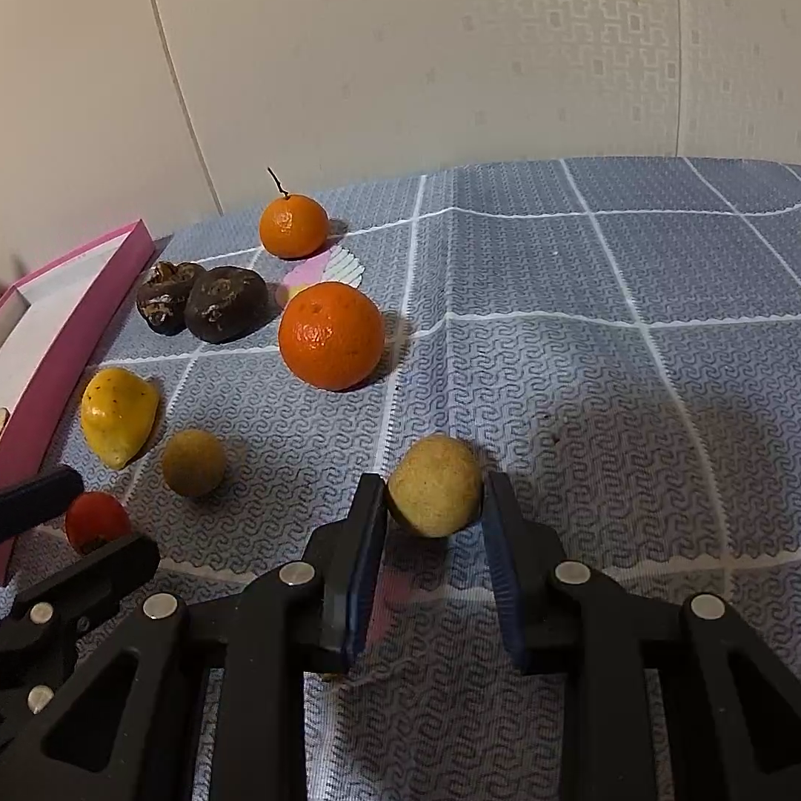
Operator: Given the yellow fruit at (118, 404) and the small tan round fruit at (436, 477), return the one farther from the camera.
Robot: the yellow fruit
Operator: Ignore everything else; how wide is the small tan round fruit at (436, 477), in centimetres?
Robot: 2.3 cm
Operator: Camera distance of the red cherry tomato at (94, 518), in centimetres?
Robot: 11.4 cm
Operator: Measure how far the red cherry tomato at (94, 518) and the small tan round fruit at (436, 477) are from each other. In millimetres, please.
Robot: 115 mm
